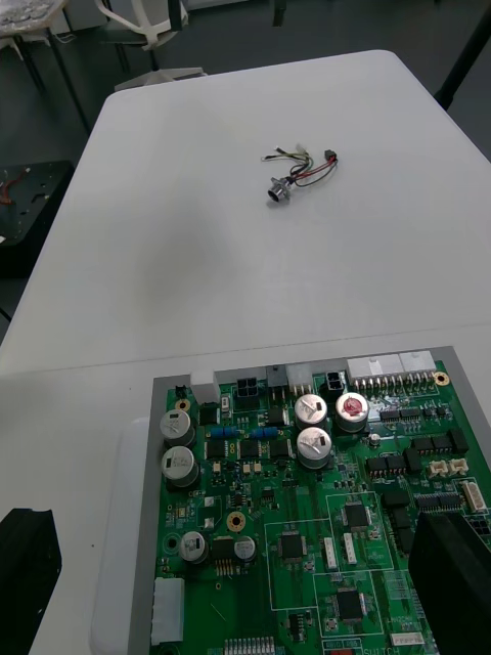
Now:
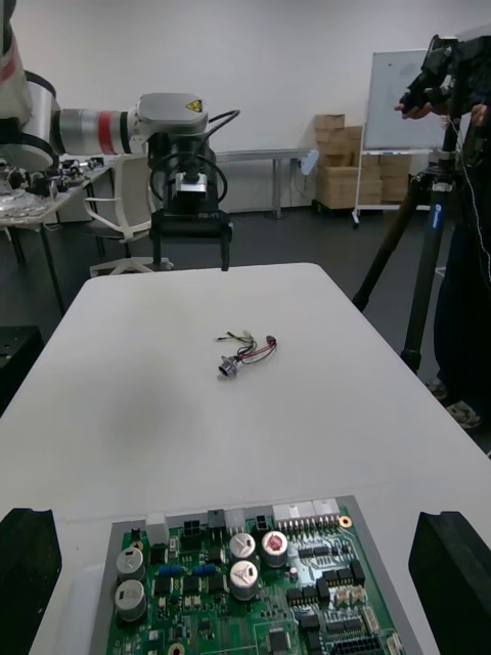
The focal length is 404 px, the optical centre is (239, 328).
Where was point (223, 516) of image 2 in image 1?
[285, 372]
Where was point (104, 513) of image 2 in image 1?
[153, 355]
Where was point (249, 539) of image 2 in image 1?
[319, 402]
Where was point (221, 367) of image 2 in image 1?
[271, 192]
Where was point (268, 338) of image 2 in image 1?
[327, 153]
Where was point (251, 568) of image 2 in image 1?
[323, 437]
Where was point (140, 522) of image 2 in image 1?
[185, 377]
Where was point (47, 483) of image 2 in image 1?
[92, 326]
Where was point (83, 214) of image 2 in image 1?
[97, 15]
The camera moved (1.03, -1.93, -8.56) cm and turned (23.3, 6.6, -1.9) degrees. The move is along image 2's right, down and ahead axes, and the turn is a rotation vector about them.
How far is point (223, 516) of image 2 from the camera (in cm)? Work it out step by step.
Same point in image 1: (285, 372)
Lens distortion: small
Corrected for the turn = (285, 372) rotated by (-23.3, -6.6, 1.9) degrees = (236, 557)
Parallax in y = 557 − 516 = 41 px
Pixels from centre = 557 − 328 = 229 px
Depth = (focal length × move down − pixels from centre × move ahead) / parallax = (404 × (-1.93) − 229 × (-8.56)) / 41 = (-779.72 − (-1960.24)) / 41 = 1180.52 / 41 = 28.8 cm
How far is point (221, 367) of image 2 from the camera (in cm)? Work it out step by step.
Same point in image 1: (271, 192)
Lens distortion: small
Corrected for the turn = (271, 192) rotated by (-23.3, -6.6, 1.9) degrees = (225, 362)
Parallax in y = 362 − 367 = -5 px, too small to triangulate
Depth by eye ≈ 74.9 cm
